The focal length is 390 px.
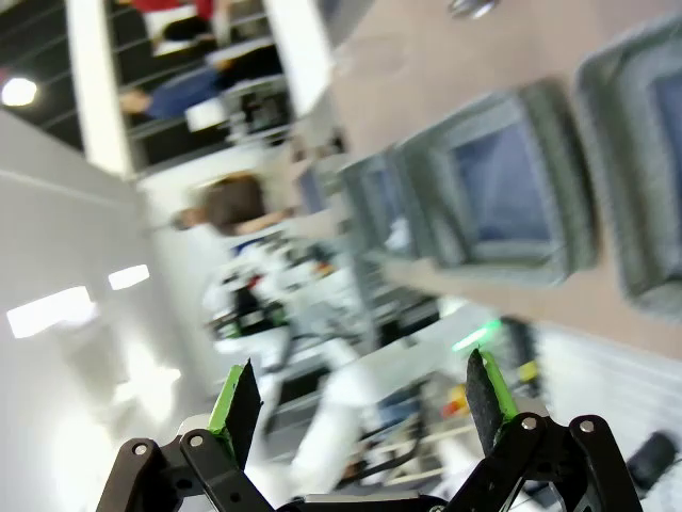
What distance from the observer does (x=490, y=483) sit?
7.7cm

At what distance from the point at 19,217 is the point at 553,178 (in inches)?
124.50

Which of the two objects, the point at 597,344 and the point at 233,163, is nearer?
the point at 597,344

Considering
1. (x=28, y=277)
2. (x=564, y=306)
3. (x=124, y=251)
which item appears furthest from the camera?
(x=124, y=251)

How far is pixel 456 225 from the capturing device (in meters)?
0.624

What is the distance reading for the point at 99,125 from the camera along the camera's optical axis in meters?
4.577

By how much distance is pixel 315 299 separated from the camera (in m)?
2.115

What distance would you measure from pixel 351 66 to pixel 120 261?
429.5 cm

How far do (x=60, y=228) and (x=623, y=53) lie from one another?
3.720m

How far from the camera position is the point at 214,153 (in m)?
5.719

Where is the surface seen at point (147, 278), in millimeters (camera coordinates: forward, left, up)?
(4896, 2620, -175)

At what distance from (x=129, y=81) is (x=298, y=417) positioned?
5570mm

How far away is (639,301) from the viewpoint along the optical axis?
273 millimetres

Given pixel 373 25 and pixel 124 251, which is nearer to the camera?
pixel 373 25

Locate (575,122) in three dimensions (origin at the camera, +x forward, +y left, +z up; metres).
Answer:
(0.351, -0.256, 0.156)

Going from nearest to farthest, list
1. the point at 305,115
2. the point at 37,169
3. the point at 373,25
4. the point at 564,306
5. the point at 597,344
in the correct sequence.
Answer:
the point at 564,306 → the point at 597,344 → the point at 373,25 → the point at 305,115 → the point at 37,169

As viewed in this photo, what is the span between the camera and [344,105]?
957 mm

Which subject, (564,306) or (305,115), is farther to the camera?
(305,115)

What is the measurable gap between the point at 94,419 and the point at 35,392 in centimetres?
64.7

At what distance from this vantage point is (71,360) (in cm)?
233.8

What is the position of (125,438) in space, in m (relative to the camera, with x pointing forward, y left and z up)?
(2.600, 1.727, -1.388)

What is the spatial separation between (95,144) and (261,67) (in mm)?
3185

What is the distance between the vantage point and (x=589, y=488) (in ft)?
0.232
